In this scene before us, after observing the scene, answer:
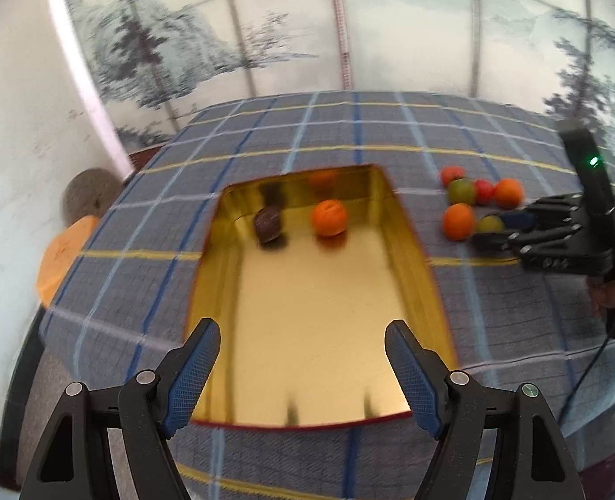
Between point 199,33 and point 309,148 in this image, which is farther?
point 199,33

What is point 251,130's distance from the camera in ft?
1.65

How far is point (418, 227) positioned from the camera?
274 millimetres

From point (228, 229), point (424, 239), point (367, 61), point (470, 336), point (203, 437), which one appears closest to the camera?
point (203, 437)

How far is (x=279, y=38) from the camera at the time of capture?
0.84 m

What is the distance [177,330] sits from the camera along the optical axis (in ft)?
0.75

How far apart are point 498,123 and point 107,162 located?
6.557ft

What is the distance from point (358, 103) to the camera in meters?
0.54

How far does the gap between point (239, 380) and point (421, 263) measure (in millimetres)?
170

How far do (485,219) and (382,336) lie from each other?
6.23 inches

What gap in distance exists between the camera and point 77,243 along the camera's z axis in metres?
0.64

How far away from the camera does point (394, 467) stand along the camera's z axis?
0.443ft

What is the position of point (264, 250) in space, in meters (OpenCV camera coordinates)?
(-0.045, 0.000, 0.282)

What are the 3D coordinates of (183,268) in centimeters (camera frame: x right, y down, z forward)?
(-13.9, 2.1, 28.1)

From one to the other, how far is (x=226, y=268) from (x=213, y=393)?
12.5cm

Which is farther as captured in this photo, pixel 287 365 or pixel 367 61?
pixel 367 61

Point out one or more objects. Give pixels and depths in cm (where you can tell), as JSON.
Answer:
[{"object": "orange cushion", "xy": [63, 255]}, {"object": "dark brown fruit", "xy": [268, 225], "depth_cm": 27.3}]

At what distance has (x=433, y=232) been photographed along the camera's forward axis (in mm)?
267
